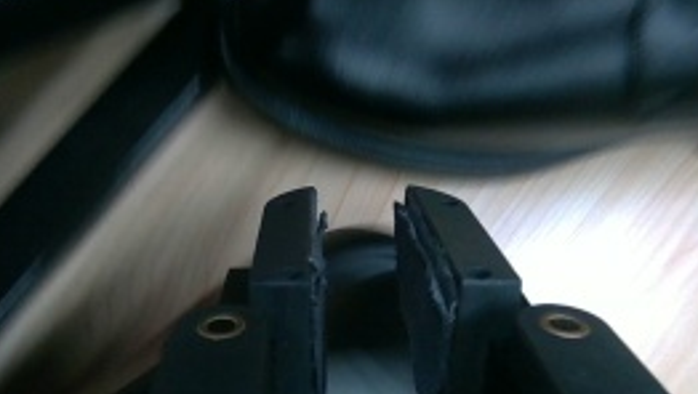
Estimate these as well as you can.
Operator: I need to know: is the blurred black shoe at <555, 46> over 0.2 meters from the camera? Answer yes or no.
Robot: no
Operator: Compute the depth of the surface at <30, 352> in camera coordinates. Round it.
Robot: around 0.20 meters
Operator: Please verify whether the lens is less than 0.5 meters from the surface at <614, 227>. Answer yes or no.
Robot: yes
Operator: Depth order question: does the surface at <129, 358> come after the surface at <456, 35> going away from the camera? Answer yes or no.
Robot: yes
